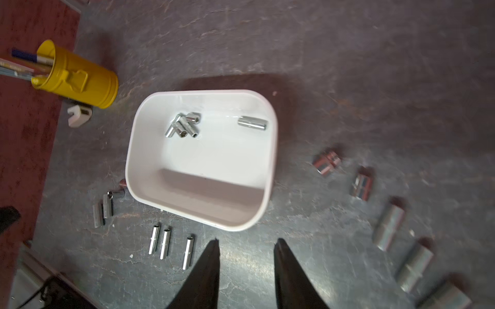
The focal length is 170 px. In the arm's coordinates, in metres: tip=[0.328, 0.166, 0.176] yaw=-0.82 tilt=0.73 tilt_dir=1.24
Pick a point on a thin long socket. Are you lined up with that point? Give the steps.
Thin long socket: at (164, 253)
Going straight down, the gripper lands at: (291, 210)
Error right in the picture ≈ -0.225 m
Error up in the picture ≈ -0.081 m
Picture right, in the arm's axes = (cos(yaw), sin(yaw)) = (cos(-0.82), sin(-0.82)) = (0.682, -0.731)
Picture up, in the arm's axes = (-sin(yaw), cos(yaw)) = (0.731, 0.682)
Move = error right × picture right + error up × picture up = -0.225 × (0.682, -0.731) + (-0.081) × (0.731, 0.682) = (-0.213, 0.109) m
New position = tip + move = (0.328, 0.166) + (-0.213, 0.109) = (0.115, 0.275) m
Length of the move = √((-0.213)² + 0.109²) = 0.239 m
Lined up (within 0.02 m)? 0.239 ≥ 0.02, so no
